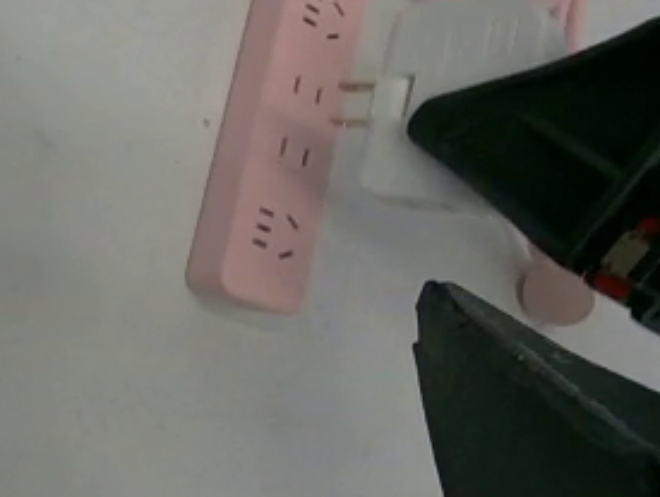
- Point (x=423, y=219) closer than point (x=114, y=178)? Return a boolean.
- False
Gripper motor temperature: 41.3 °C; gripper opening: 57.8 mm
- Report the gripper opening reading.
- The gripper opening reading is 57.8 mm.
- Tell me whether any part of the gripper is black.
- Yes, the gripper's fingers are black.
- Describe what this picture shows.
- Black gripper fingers are near a white plug with two metal prongs, next to a pink power strip on a pale surface.
- What depth does the camera see the point at pixel (x=450, y=58) at? Reply in plain English.
- The z-distance from the camera to the point at pixel (x=450, y=58) is 28.8 cm.
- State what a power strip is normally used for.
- Powering several electrical devices.
